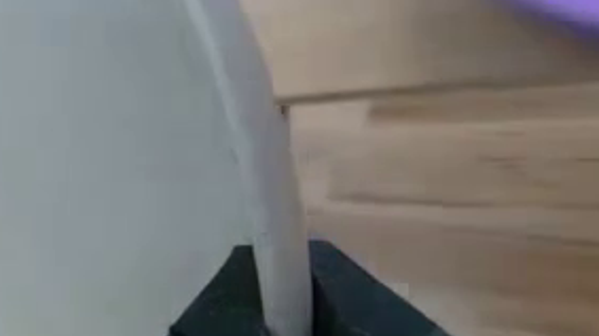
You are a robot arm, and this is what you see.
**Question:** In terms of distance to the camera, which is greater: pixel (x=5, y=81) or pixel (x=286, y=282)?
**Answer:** pixel (x=5, y=81)

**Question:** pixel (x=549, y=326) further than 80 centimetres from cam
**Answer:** nope

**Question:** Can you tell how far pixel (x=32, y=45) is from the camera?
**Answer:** 13.5 centimetres

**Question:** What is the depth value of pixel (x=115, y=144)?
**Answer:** 12.8 centimetres

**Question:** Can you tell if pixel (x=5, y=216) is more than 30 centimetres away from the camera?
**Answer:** nope

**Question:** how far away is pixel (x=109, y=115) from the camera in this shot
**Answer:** 12.7 centimetres

